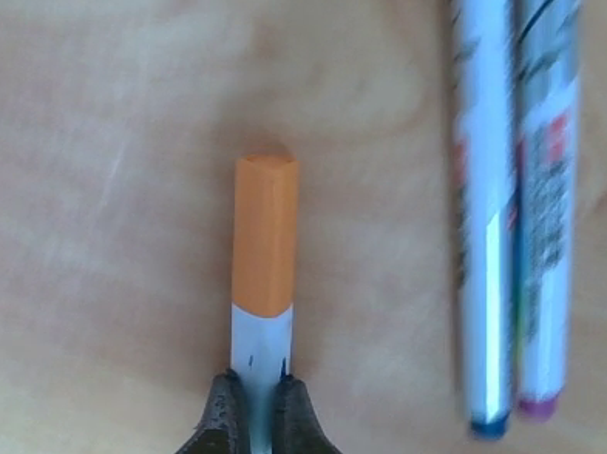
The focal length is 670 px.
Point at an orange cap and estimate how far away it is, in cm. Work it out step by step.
Location: (266, 170)
Edge pixels: (262, 315), (267, 156)
Span in pixels = √((267 - 262)² + (315 - 156)²) = 159 px
Real span ≈ 3.1 cm
Distance from the camera = focal length · real span / span in pixels = 670 · 3.1 / 159 = 13.1 cm
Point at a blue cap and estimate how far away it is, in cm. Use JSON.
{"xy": [488, 431], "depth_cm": 14.9}
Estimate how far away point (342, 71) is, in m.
0.126
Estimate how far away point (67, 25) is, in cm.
12.1
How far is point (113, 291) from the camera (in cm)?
14.3
